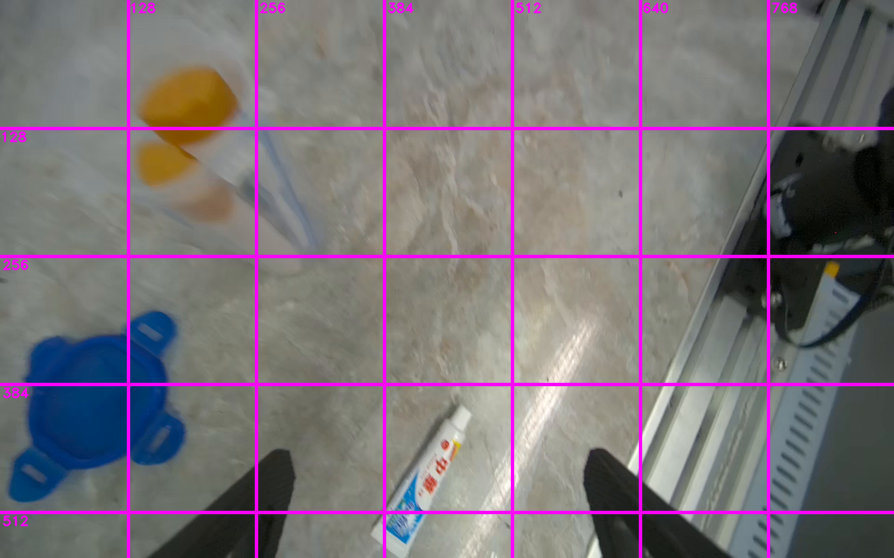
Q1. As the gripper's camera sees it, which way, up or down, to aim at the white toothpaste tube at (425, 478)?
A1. down

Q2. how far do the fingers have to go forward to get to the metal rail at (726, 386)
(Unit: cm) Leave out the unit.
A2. 13

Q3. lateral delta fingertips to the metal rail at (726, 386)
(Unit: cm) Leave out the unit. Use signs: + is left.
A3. -24

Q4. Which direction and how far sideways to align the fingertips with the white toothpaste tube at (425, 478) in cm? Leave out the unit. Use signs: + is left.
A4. +1

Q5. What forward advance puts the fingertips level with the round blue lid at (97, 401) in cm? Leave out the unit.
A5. 10

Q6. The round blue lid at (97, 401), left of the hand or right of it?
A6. left

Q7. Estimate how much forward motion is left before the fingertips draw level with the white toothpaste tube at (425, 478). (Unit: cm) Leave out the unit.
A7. 7

